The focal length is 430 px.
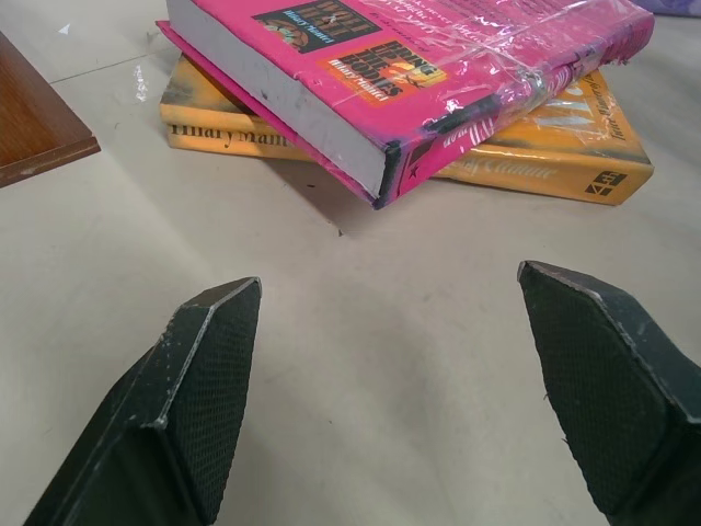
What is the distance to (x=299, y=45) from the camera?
0.169 metres

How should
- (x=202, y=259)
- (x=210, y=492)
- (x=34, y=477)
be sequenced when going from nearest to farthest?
(x=210, y=492)
(x=34, y=477)
(x=202, y=259)

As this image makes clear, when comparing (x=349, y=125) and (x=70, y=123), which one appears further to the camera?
(x=70, y=123)

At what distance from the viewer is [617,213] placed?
231 mm

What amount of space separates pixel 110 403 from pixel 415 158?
0.119 metres

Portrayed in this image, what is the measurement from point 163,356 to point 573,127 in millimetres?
230

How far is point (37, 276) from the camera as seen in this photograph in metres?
0.156

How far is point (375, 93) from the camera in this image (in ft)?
0.510

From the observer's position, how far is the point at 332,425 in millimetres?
139

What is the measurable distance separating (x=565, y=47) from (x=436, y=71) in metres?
0.085

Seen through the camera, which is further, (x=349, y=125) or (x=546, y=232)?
(x=546, y=232)

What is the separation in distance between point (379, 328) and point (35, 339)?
0.386 feet

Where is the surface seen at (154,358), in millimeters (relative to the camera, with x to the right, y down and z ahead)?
(-30, 14, 66)

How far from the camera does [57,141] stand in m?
0.192

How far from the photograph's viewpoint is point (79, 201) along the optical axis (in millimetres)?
181

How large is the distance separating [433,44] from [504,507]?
0.180 m

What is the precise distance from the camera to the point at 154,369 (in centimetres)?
6.4

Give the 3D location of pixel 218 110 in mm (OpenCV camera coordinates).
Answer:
(-60, -70, 195)

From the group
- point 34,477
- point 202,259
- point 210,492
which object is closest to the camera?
point 210,492

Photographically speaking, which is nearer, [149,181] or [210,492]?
[210,492]

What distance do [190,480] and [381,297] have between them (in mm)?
118

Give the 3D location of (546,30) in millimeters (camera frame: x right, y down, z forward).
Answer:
(100, -120, 218)

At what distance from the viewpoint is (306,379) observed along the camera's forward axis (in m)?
0.147
